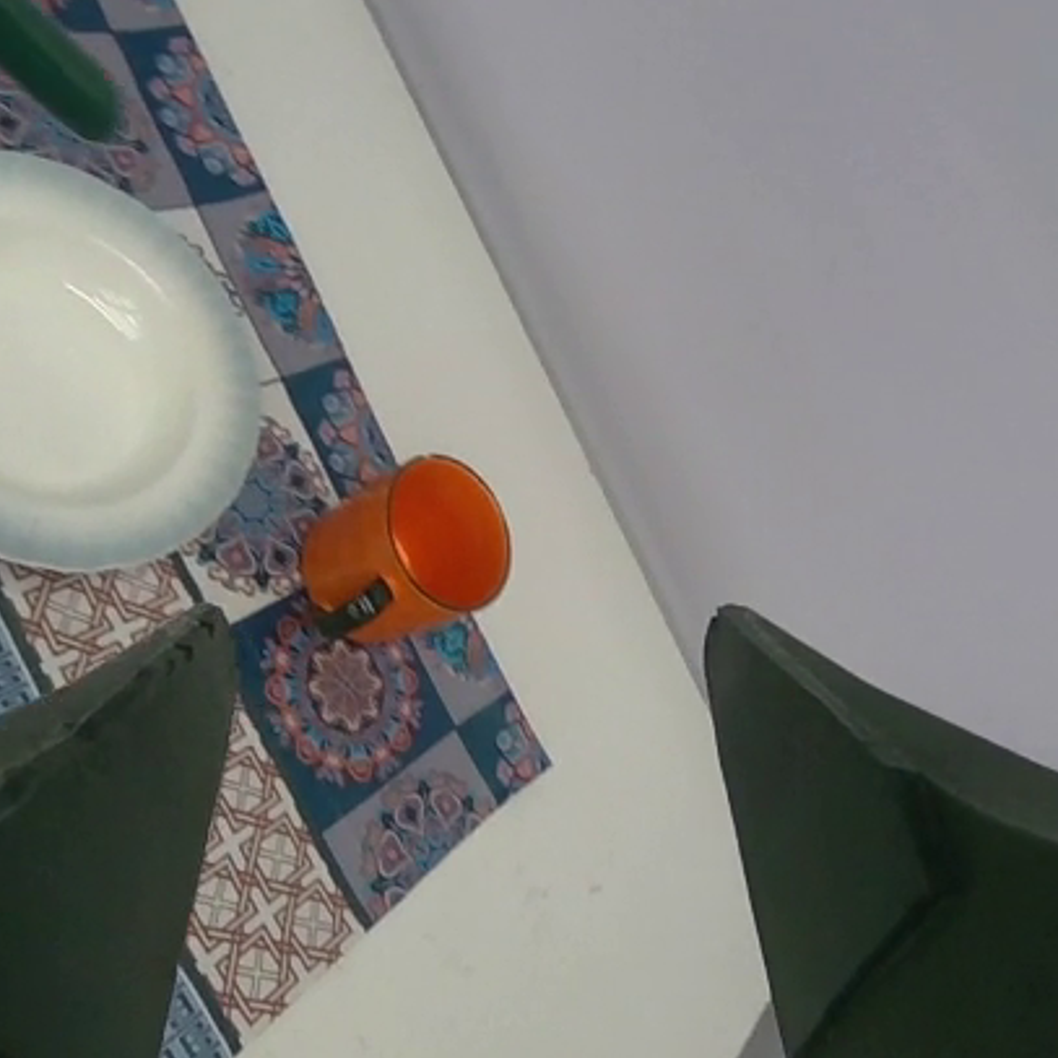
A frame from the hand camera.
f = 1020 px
Suppose the picture is shown in a mirror. Does the plate at (29, 354) then appear on the left?
=> no
Would it be wrong to call the plate at (29, 354) the smaller one compared with the orange cup at (365, 588)?
=> yes
